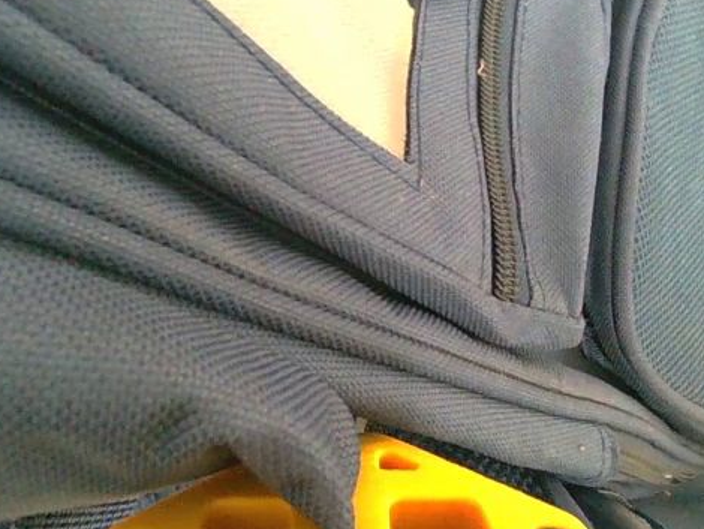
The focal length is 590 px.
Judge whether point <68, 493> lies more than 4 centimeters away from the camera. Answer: yes
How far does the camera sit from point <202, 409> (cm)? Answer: approx. 6.1 centimeters
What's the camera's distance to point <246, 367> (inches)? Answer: approx. 2.6 inches
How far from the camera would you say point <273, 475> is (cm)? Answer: approx. 6.2 centimeters
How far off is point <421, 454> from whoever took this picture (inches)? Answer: approx. 3.3 inches
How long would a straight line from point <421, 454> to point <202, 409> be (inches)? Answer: approx. 1.4 inches
